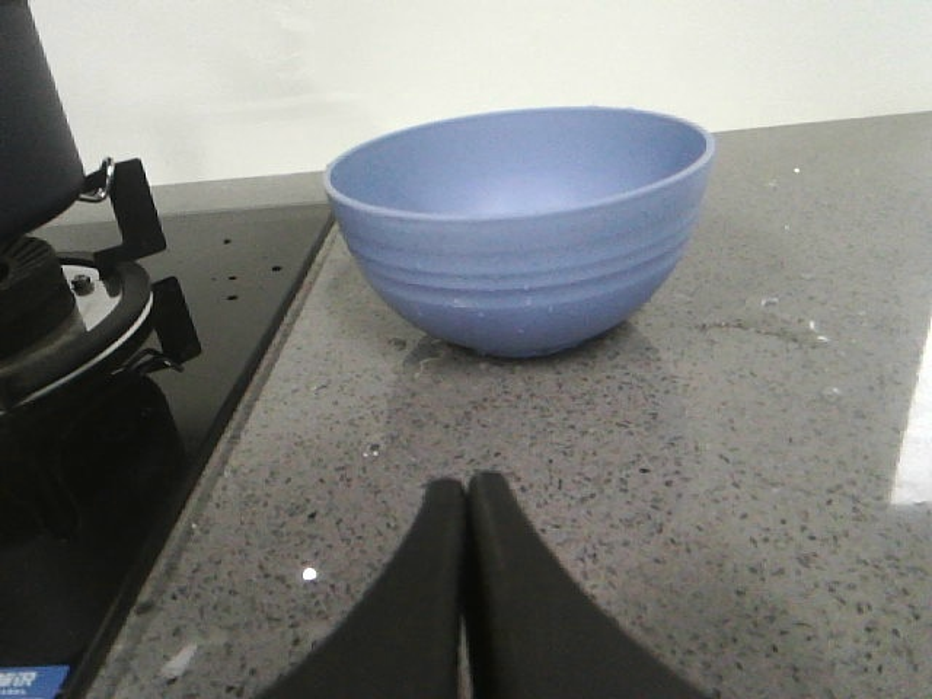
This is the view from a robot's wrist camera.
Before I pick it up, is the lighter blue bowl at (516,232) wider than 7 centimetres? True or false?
true
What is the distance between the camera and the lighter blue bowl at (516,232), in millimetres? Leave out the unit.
219
